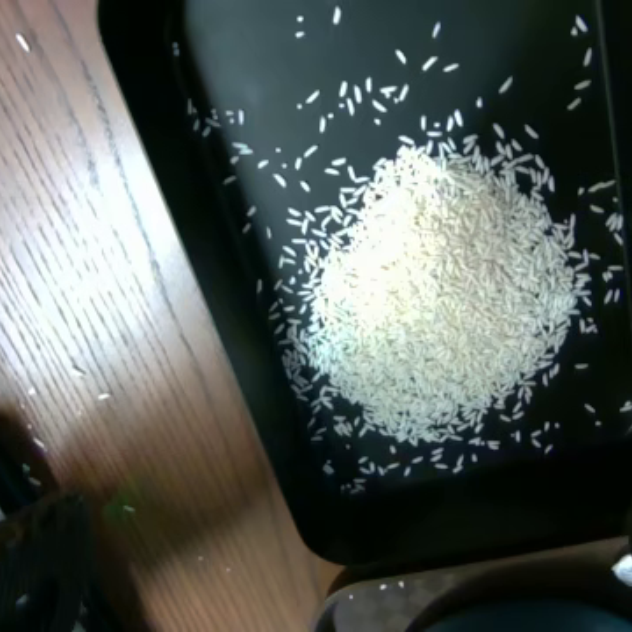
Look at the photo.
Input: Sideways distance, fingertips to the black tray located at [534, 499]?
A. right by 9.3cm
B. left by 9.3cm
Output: A. right by 9.3cm
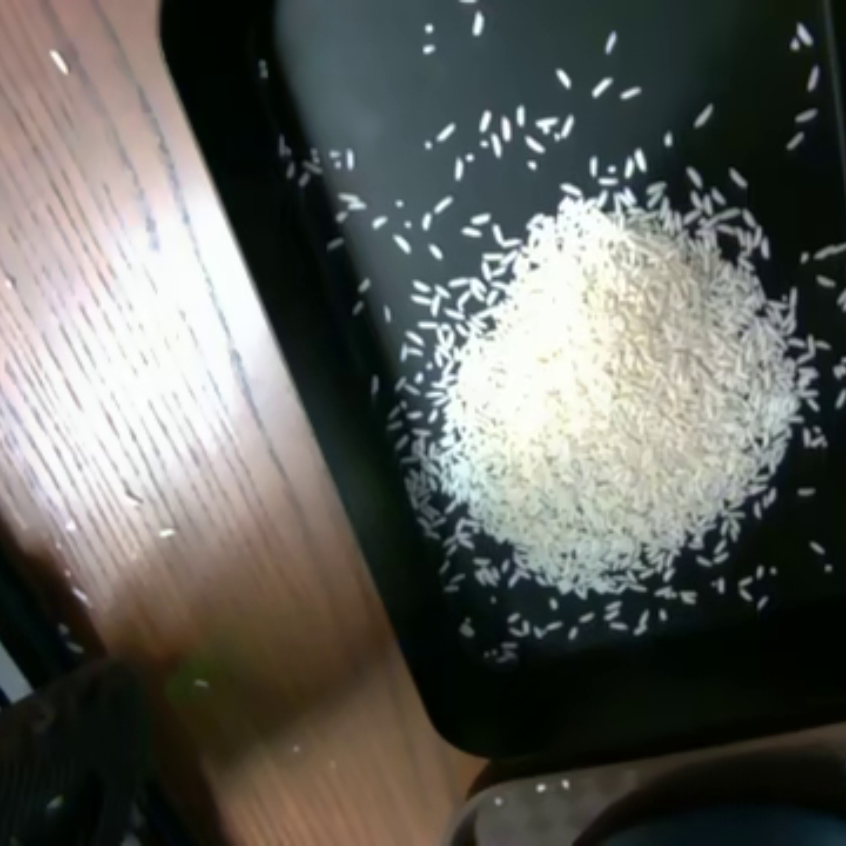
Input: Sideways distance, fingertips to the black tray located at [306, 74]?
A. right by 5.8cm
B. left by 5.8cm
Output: B. left by 5.8cm
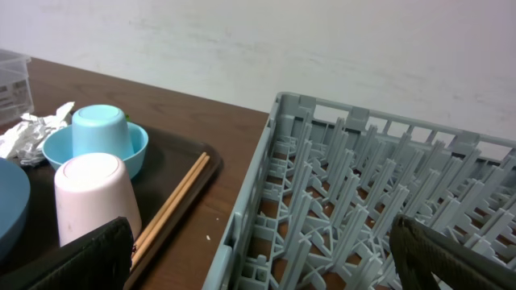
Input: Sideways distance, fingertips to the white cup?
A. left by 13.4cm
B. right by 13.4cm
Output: A. left by 13.4cm
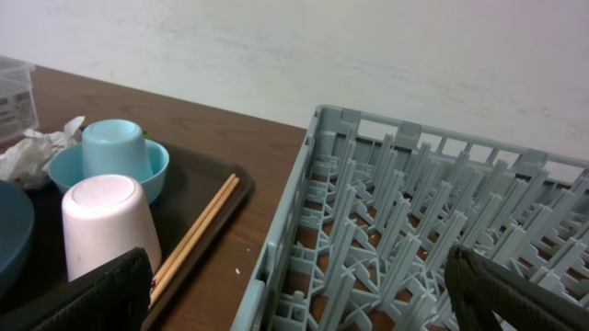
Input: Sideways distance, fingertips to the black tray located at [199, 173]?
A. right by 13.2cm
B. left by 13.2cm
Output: B. left by 13.2cm
